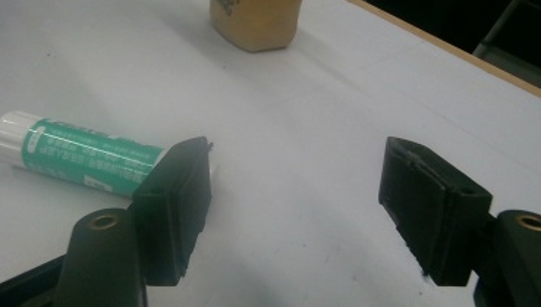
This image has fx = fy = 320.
Of the tan holder at [257, 9] and the spot at [82, 269], the one in front from the camera's view is the spot at [82, 269].
The range from the camera to the glue stick at [71, 154] is 14 centimeters.
The spot at [405, 187] lies at roughly 9 centimeters from the camera.
In camera coordinates, the spot at [28, 166] has a depth of 14 centimeters.
Measured from the camera, the spot at [400, 80] is 30 centimeters away.
Relative to the camera, the spot at [436, 40] sits at a depth of 46 centimeters.
In the real scene, the glue stick at [71, 154] and the tan holder at [257, 9] are separated by 18 centimeters, point to point.
